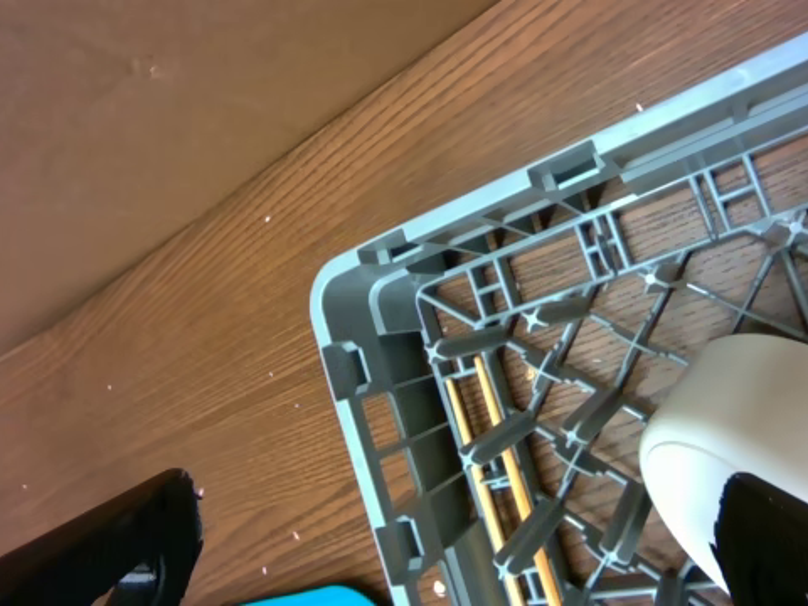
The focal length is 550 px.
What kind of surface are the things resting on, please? They are on a brown surface with a wood-grain pattern.
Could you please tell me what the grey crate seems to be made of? It seems to be made of plastic.
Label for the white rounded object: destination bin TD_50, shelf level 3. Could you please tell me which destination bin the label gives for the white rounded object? Bin TD_50
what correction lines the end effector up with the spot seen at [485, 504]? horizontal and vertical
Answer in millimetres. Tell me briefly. You'd go 17 mm to the right and 180 mm down.
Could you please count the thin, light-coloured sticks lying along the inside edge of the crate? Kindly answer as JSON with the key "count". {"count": 2}
